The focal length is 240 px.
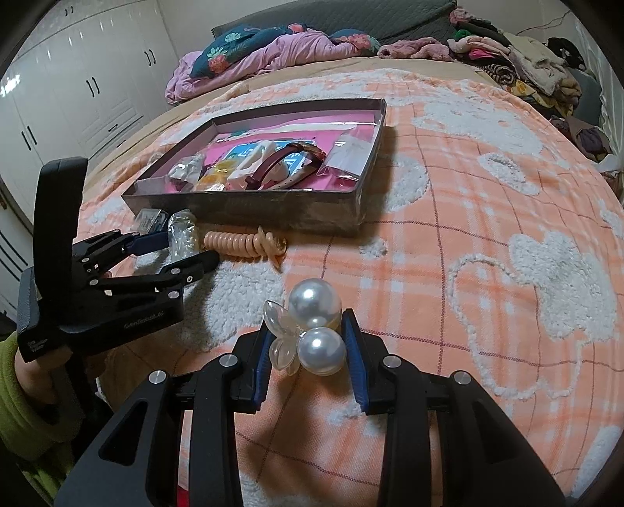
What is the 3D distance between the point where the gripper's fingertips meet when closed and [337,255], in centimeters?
5.1

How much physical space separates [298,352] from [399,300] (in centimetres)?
6.9

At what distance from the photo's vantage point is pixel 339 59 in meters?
1.053

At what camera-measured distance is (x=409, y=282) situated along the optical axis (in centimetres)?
13.4

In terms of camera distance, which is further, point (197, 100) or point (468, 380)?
point (197, 100)

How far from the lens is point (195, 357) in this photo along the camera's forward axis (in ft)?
0.443

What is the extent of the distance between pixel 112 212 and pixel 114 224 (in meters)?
0.059

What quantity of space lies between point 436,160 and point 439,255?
123mm

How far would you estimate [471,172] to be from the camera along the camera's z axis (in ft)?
0.593

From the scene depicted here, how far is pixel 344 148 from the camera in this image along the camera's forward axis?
0.211 meters

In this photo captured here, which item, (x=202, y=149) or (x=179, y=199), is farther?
(x=202, y=149)

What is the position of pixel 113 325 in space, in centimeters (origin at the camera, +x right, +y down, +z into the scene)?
(-10.5, 3.7, 9.2)

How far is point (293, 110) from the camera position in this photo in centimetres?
31.6

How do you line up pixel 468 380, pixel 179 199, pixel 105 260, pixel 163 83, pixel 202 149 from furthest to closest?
pixel 163 83 → pixel 202 149 → pixel 179 199 → pixel 105 260 → pixel 468 380

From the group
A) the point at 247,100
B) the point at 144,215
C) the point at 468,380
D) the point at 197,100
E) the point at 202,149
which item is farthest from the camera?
the point at 197,100

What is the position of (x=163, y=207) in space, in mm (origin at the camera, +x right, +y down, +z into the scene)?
(-153, -51, 214)

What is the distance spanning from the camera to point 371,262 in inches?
5.92

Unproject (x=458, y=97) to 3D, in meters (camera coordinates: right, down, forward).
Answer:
(0.324, -0.346, 0.358)

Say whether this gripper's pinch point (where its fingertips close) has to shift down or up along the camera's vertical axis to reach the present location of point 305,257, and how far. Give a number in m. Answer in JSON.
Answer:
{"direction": "up", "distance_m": 0.035}

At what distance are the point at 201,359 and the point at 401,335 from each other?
12.2 cm

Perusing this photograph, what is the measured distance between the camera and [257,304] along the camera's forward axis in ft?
0.506

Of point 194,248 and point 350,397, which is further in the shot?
point 194,248

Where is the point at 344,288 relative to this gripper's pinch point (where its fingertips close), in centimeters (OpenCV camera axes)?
(2.0, -1.7, 1.6)

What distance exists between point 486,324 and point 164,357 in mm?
208

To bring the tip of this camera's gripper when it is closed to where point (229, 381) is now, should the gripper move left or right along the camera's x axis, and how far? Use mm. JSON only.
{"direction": "left", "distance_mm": 27}

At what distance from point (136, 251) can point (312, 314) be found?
0.181m

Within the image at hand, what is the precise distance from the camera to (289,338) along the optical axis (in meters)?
0.099
